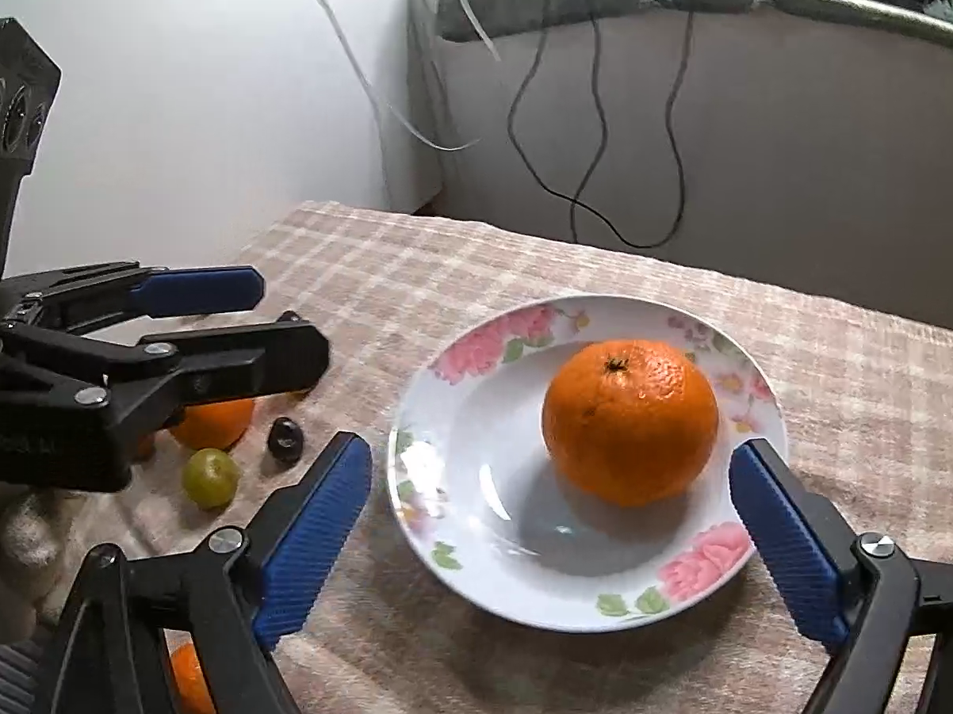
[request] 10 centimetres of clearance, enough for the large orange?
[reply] yes
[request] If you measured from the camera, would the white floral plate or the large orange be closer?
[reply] the large orange
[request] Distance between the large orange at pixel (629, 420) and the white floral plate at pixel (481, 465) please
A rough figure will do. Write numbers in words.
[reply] eight centimetres
